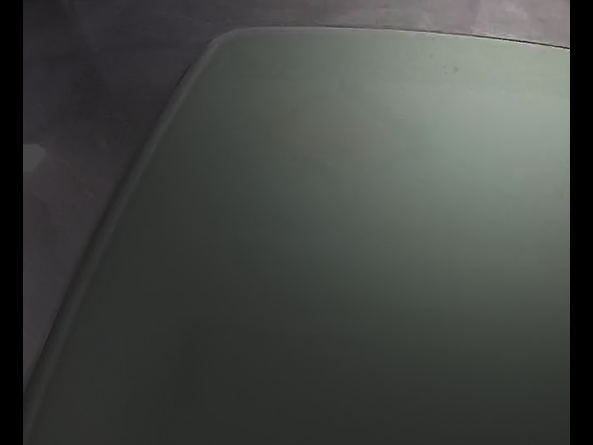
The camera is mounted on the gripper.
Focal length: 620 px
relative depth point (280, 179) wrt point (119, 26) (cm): -117.3
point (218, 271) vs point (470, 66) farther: point (470, 66)
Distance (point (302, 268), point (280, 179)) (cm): 5.5
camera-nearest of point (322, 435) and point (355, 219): point (322, 435)
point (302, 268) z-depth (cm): 26.9
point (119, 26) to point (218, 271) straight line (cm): 137.2
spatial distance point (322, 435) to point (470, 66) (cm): 22.3
